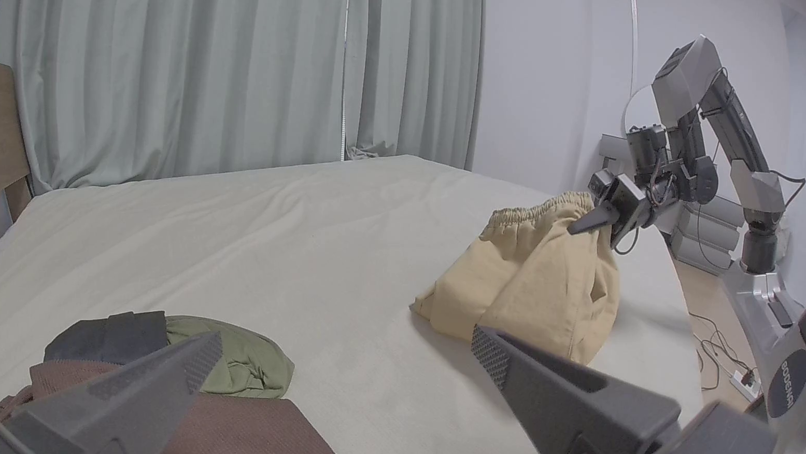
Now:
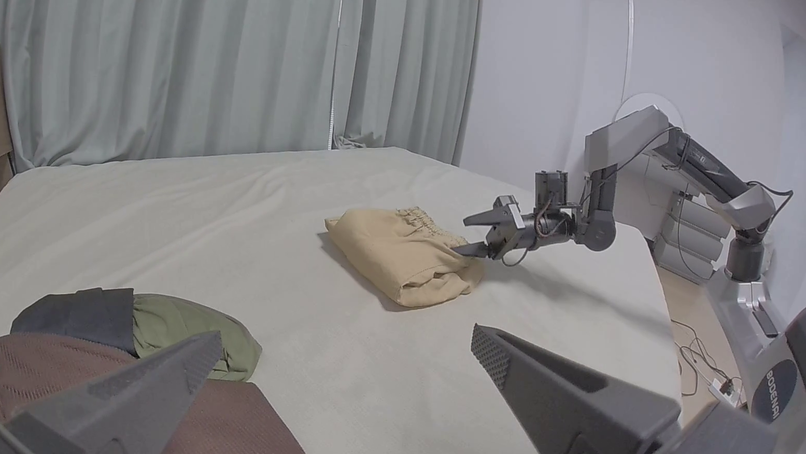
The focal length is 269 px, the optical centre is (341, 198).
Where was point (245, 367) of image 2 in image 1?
[280, 384]
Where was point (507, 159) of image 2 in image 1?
[520, 161]
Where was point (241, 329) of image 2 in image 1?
[273, 347]
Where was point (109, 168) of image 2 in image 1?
[127, 188]
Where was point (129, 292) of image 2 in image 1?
[160, 315]
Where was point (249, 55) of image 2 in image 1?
[260, 71]
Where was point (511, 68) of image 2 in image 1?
[518, 69]
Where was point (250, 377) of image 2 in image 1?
[285, 394]
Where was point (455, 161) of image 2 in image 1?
[468, 166]
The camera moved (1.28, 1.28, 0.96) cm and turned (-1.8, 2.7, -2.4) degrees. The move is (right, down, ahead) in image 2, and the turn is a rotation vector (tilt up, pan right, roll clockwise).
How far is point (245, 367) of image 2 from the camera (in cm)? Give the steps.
Same point in image 1: (280, 384)
Lens distortion: too large to triangulate
Depth by eye ~ 21.9 cm
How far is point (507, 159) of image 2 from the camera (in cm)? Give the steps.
Same point in image 1: (520, 161)
Lens distortion: too large to triangulate
Depth by eye ~ 192.1 cm
